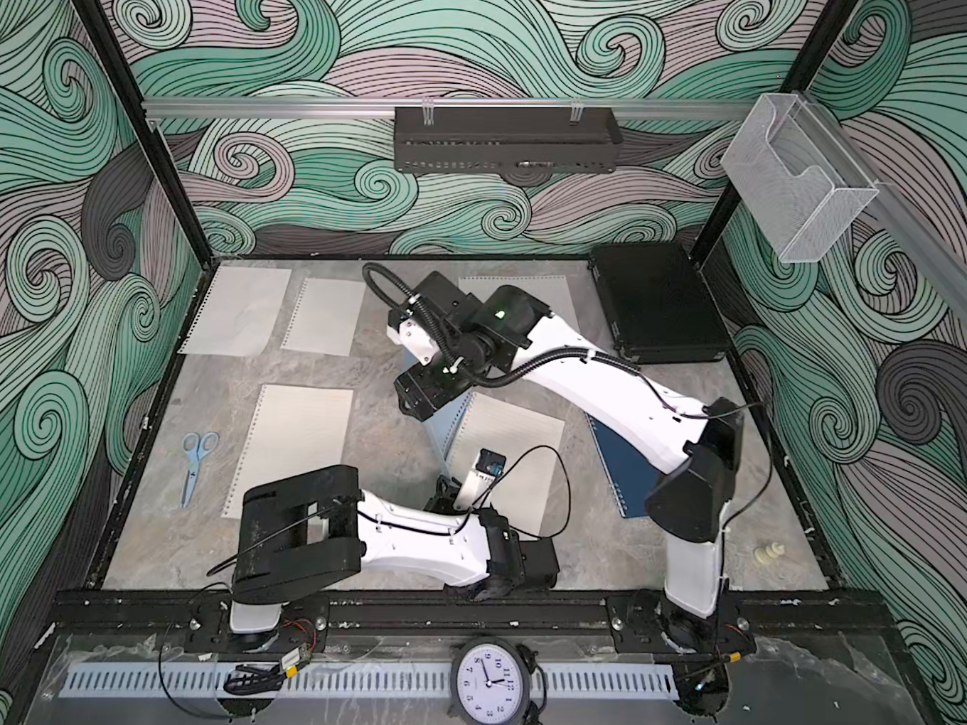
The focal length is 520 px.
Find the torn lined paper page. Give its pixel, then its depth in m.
(239, 312), 1.128 m
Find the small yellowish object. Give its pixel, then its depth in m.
(764, 556), 0.789 m
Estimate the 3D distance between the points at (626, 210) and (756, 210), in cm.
28.9
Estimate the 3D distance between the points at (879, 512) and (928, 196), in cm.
46.7
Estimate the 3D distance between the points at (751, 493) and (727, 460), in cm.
46.9
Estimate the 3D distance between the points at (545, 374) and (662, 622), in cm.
48.1
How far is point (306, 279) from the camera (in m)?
1.192
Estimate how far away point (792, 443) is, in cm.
95.9
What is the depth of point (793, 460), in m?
0.952
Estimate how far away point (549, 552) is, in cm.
64.1
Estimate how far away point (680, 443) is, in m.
0.459
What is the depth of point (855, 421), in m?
0.826
